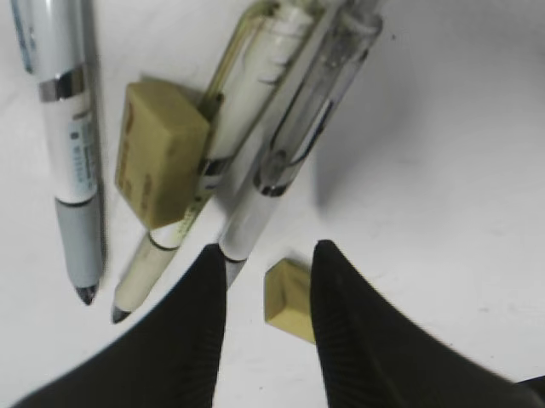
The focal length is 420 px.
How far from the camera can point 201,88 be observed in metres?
0.11

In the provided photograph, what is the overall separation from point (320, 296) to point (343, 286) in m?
0.01

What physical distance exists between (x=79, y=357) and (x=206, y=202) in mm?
115

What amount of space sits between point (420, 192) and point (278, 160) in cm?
5.1

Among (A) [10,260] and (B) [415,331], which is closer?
(B) [415,331]

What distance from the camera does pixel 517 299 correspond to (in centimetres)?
17.6

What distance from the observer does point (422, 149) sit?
12.4 cm

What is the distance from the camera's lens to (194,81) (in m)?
0.11

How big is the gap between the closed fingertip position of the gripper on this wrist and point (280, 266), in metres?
0.03

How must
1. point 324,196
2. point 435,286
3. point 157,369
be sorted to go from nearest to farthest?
1. point 157,369
2. point 324,196
3. point 435,286

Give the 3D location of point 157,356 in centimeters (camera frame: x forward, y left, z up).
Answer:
(6.8, 1.9, -2.7)

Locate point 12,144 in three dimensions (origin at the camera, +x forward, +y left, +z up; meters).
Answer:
(0.116, 0.073, 0.012)

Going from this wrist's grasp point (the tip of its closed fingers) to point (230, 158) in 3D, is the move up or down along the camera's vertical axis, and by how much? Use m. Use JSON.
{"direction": "up", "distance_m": 0.034}

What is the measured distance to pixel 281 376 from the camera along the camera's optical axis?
21.0cm

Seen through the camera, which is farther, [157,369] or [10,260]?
[10,260]

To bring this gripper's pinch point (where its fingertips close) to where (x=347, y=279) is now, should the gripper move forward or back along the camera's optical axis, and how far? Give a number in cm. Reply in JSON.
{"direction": "back", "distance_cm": 2.5}

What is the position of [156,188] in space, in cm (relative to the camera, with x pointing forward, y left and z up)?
(10.6, 3.0, 0.0)

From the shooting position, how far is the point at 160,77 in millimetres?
106

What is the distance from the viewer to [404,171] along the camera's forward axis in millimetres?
129

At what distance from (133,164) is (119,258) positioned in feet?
0.18

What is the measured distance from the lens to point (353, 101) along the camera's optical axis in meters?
0.11

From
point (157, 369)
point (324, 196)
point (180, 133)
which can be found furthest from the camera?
point (324, 196)

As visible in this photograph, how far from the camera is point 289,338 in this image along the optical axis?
0.19m

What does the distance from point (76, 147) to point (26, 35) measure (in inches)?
1.10

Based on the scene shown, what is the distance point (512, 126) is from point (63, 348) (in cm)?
19.2

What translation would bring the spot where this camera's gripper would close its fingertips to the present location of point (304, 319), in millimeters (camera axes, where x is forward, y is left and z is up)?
(22, -11, -19)

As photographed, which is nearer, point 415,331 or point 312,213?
point 415,331
